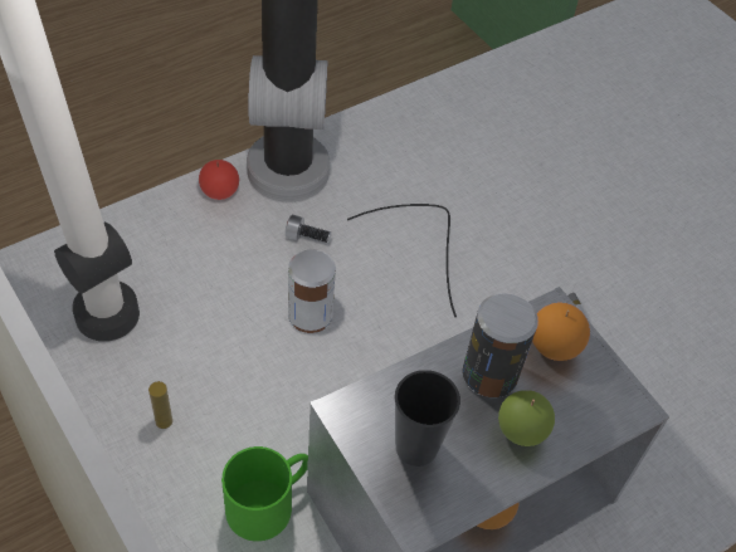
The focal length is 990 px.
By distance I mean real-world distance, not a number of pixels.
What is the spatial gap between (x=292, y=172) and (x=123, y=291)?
338mm

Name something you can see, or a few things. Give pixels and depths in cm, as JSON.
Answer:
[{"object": "bolt", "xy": [306, 230], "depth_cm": 154.3}, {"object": "can", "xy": [500, 345], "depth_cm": 105.3}, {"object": "mug", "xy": [259, 488], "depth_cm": 129.7}]

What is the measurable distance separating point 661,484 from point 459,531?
429 millimetres

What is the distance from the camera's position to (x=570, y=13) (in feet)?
8.84

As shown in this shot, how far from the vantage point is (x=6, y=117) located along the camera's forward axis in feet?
8.93

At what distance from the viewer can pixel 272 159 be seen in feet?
5.19

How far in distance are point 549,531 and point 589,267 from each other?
46.4 cm

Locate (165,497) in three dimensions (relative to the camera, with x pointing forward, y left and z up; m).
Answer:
(1.285, 0.263, -0.287)

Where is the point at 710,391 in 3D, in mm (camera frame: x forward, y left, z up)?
(1441, -500, -169)

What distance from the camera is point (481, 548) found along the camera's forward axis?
1.26 metres

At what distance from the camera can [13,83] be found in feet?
3.65

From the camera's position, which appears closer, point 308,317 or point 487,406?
point 487,406

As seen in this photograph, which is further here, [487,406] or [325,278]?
[325,278]

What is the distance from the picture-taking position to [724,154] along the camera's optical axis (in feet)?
5.74

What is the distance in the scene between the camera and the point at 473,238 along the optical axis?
1590 mm

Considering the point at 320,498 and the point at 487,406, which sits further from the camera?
the point at 320,498

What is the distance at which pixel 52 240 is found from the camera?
153.0cm

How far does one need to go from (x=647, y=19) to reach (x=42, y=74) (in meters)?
1.29
